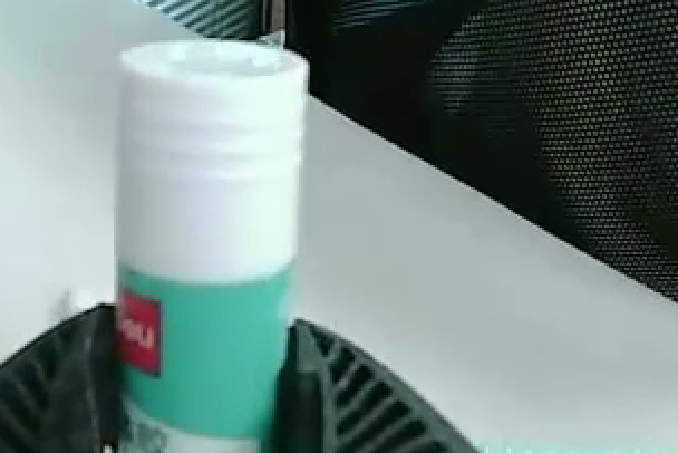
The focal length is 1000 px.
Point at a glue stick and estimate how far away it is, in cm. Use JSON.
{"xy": [212, 110], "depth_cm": 11.7}
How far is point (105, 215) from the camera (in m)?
0.450
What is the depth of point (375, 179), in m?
0.494
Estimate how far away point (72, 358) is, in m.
0.123
